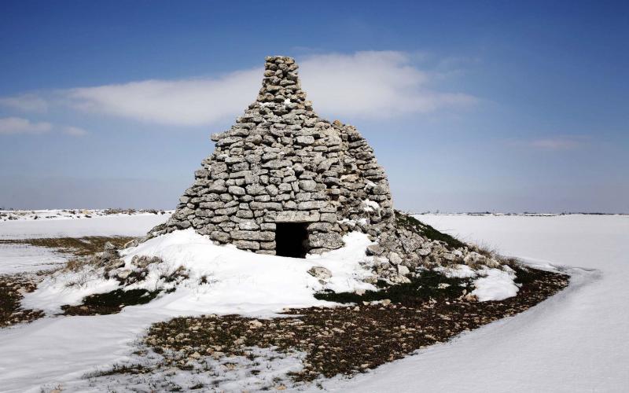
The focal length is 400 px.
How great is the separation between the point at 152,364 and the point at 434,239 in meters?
13.3

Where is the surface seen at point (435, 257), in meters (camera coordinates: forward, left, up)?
(14.41, -4.31, -2.17)

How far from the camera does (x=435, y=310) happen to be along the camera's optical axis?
10.1m

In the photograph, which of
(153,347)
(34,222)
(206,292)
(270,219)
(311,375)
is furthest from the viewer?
(34,222)

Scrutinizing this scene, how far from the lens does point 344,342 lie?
741cm

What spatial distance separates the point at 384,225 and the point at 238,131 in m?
6.59

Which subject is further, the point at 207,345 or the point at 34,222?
the point at 34,222

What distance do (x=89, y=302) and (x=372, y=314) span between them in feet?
25.4

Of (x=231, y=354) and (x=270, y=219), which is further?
(x=270, y=219)

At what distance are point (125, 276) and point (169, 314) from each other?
11.8 feet

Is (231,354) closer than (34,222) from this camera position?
Yes

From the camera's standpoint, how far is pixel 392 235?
15070mm

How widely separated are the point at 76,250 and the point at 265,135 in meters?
16.8

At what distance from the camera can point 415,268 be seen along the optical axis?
13391 millimetres

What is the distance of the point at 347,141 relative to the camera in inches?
690

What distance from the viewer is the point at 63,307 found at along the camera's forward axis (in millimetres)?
10734

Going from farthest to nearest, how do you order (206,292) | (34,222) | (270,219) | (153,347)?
(34,222) > (270,219) > (206,292) > (153,347)

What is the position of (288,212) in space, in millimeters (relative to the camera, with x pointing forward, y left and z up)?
(13797, 900, -551)

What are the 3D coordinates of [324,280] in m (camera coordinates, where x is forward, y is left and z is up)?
(11.74, -0.29, -2.46)

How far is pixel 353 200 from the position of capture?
15734mm

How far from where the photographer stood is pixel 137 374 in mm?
5758

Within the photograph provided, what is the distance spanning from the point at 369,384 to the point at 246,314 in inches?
186

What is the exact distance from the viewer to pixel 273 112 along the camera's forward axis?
1576cm
